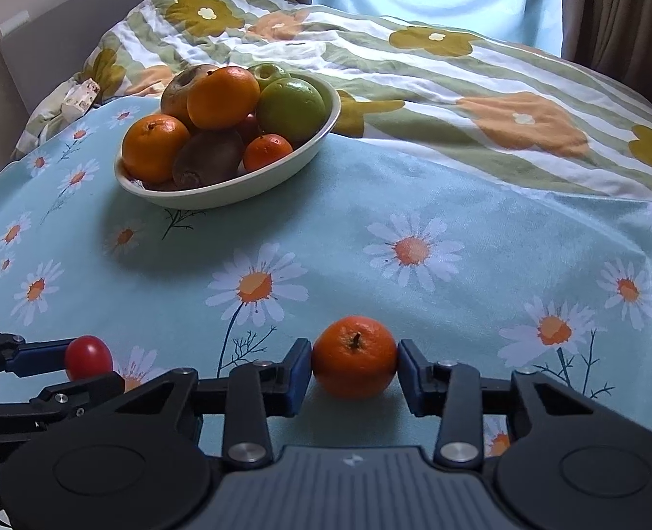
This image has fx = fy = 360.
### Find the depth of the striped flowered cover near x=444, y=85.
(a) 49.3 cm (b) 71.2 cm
b

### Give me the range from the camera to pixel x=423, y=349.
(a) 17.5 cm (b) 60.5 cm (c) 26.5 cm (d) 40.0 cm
a

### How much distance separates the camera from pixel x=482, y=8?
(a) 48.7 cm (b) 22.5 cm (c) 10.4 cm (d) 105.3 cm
d

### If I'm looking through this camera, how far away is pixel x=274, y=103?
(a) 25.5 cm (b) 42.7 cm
a

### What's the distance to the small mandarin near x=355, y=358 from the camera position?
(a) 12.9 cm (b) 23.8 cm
a

